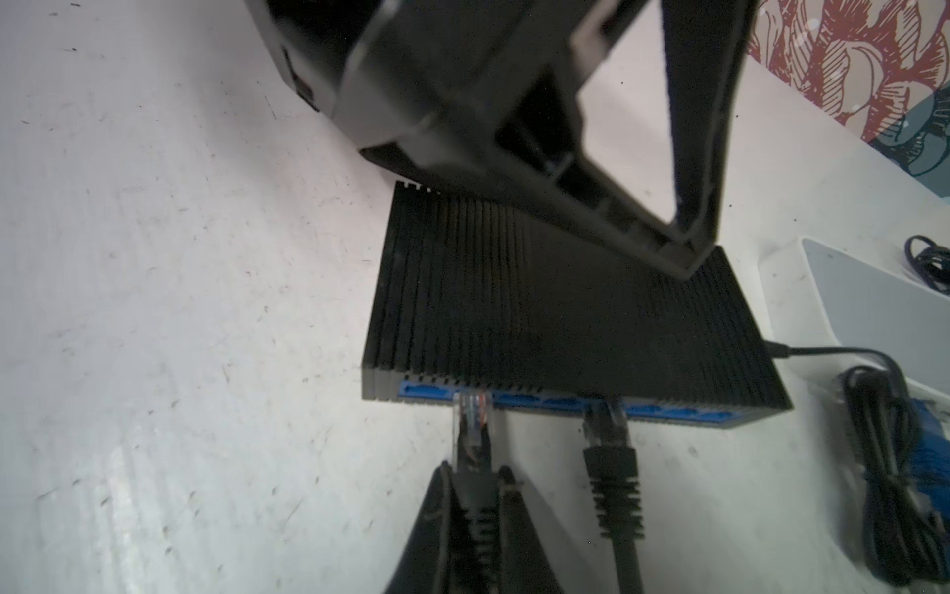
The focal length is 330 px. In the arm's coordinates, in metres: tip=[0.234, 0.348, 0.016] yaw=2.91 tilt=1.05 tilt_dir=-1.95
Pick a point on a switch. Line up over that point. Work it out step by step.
Switch: at (565, 318)
Going straight down, the gripper lands at: (469, 482)
Gap right in the picture: about 0.029 m
Gap up in the picture: about 0.044 m
Picture right, in the arm's axes = (cos(yaw), sin(yaw)) = (cos(2.91), sin(2.91)) = (-0.973, 0.230)
Picture up, in the arm's axes = (-sin(yaw), cos(yaw)) = (-0.230, -0.973)
Move = gap right * picture right + gap up * picture up = 0.029 * (-0.973, 0.230) + 0.044 * (-0.230, -0.973) = (-0.038, -0.036) m
Goal = tip + move = (0.234, 0.348) + (-0.038, -0.036) = (0.196, 0.312) m
Distance to move = sqrt((-0.038)^2 + (-0.036)^2) = 0.052 m
Lined up before the move (within 0.02 m)? 0.052 >= 0.02, so no
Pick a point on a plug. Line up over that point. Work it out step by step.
Plug: at (470, 427)
Going straight down, the gripper lands at: (469, 482)
Gap right in the picture: about -0.001 m
Gap up in the picture: about 0.012 m
Picture right, in the arm's axes = (cos(yaw), sin(yaw)) = (cos(2.91), sin(2.91)) = (-0.973, 0.230)
Picture up, in the arm's axes = (-sin(yaw), cos(yaw)) = (-0.230, -0.973)
Move = gap right * picture right + gap up * picture up = -0.001 * (-0.973, 0.230) + 0.012 * (-0.230, -0.973) = (-0.002, -0.012) m
Goal = tip + move = (0.234, 0.348) + (-0.002, -0.012) = (0.232, 0.336) m
Distance to move = sqrt((-0.002)^2 + (-0.012)^2) = 0.012 m
Lined up before the move (within 0.02 m)? 0.012 < 0.02, so yes
